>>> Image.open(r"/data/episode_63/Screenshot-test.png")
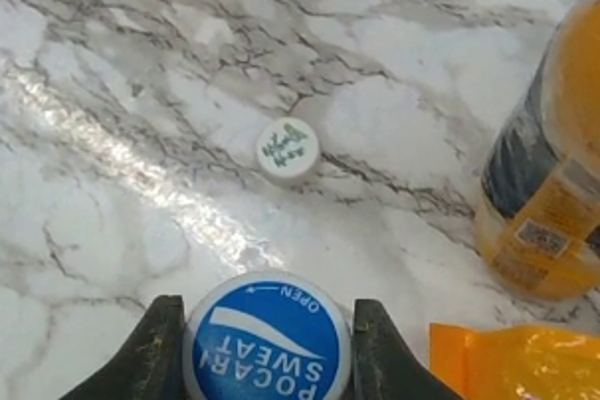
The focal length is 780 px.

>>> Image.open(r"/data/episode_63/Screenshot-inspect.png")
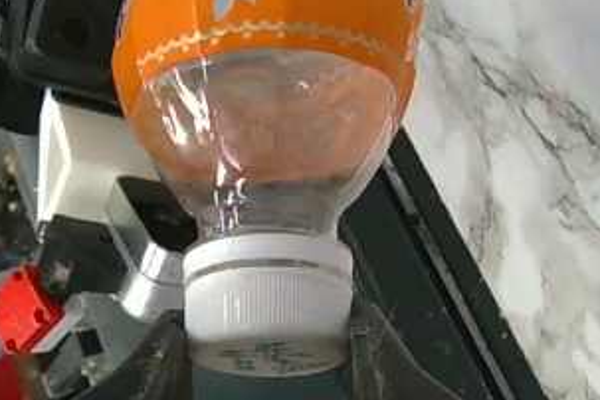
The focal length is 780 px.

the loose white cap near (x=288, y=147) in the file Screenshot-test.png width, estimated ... 30 mm.
